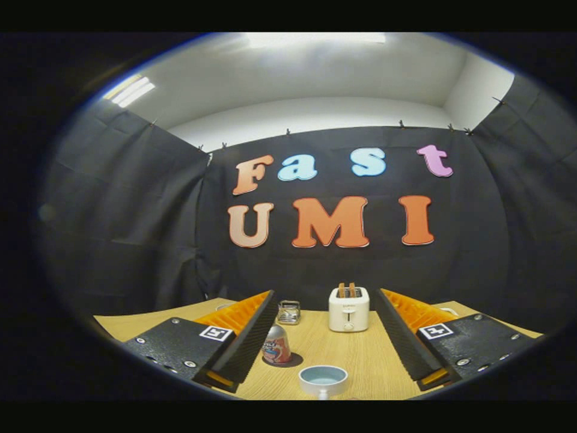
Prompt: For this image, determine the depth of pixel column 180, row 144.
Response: Maybe 128.0 cm.

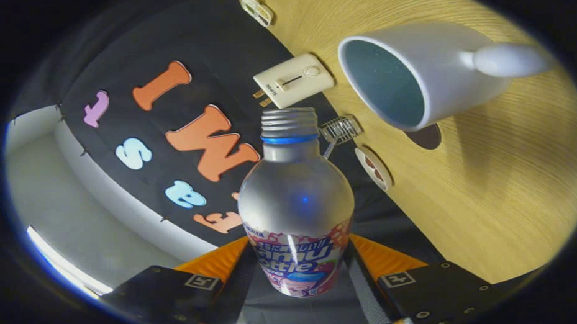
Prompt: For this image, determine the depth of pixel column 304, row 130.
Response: Maybe 9.6 cm.

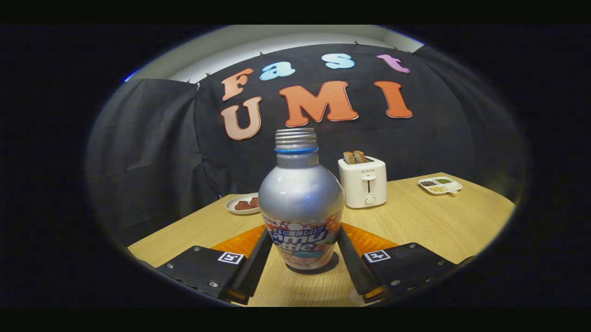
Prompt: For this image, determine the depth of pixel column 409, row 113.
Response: Maybe 59.2 cm.

